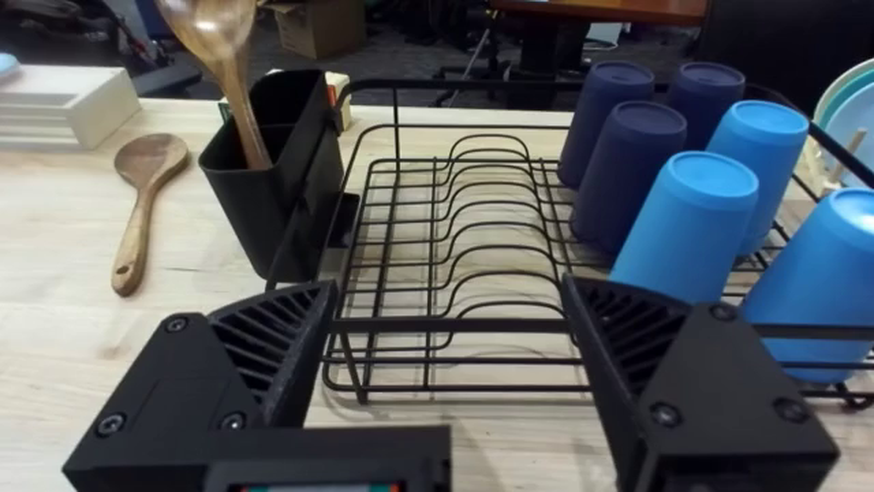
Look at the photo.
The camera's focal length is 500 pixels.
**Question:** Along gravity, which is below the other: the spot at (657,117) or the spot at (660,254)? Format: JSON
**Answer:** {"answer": "spot at (660,254)"}

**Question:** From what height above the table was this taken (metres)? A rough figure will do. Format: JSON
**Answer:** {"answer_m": 0.29}

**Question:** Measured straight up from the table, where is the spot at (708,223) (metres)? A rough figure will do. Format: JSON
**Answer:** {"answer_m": 0.11}

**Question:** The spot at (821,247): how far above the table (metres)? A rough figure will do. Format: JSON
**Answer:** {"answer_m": 0.10}

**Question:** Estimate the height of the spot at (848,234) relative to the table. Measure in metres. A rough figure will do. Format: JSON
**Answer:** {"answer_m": 0.12}

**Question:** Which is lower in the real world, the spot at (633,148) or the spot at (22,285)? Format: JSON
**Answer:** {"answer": "spot at (22,285)"}

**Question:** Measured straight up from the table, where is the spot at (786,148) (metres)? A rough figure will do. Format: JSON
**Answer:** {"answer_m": 0.11}

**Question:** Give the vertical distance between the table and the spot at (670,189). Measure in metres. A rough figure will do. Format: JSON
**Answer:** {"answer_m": 0.12}

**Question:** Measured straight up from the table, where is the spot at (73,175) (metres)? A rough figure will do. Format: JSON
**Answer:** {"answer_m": 0.00}

